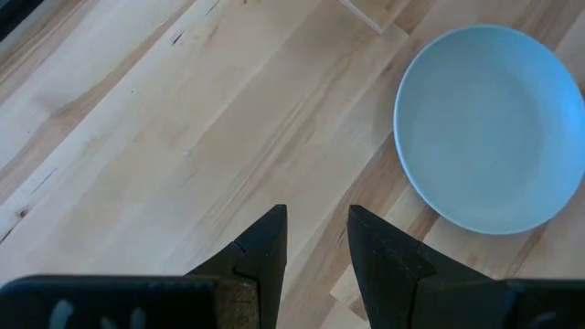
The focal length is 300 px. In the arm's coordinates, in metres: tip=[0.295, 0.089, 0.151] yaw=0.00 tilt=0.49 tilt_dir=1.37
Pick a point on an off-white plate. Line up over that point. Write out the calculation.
Off-white plate: pixel (490, 111)
Spot straight below the gripper: (287, 210)
Offset right in the image ~ 0.207 m
Offset up in the image ~ 0.100 m
Image right, in the arm's axes = (cos(yaw), sin(yaw)) = (cos(0.00), sin(0.00)) = (1.000, 0.000)
Image up, in the arm's axes = (-sin(yaw), cos(yaw)) = (0.000, 1.000)
Move = offset right * image right + offset up * image up = 0.207 * (1.000, 0.000) + 0.100 * (0.000, 1.000) = (0.207, 0.100) m
Target = tip + move = (0.295, 0.089) + (0.207, 0.100) = (0.502, 0.189) m
Distance to move = sqrt(0.207**2 + 0.100**2) = 0.230 m
Lined up before moving (within 0.02 m)? 0.230 >= 0.02, so no
